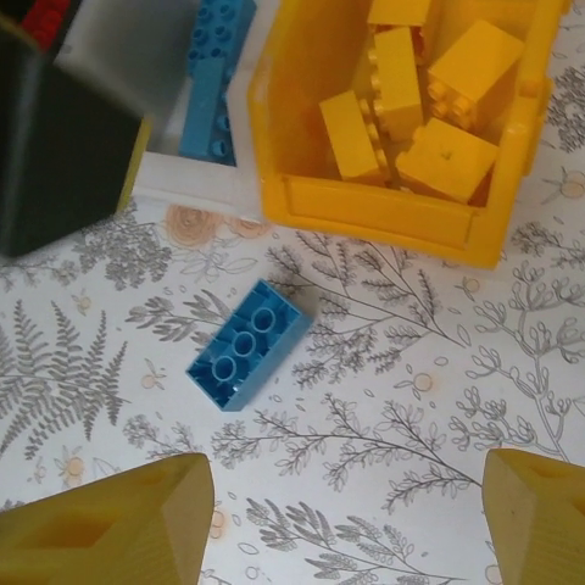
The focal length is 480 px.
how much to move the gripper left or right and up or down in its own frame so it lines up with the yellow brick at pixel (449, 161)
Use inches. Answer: 2.0 in to the right, 1.3 in up.
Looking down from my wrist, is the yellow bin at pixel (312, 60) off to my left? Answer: Yes.
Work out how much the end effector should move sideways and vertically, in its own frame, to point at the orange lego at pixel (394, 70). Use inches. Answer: 1.1 in to the right, 2.8 in up.
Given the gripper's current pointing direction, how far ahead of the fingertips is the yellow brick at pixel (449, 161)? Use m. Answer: 0.160 m.
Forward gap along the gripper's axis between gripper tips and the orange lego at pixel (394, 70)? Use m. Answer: 0.200 m.
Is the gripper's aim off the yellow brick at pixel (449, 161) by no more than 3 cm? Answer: No.
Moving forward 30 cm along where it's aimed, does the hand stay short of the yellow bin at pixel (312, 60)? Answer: No.
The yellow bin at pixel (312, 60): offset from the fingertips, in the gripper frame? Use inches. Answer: 0.6 in to the left, 3.0 in up, 7.6 in forward.
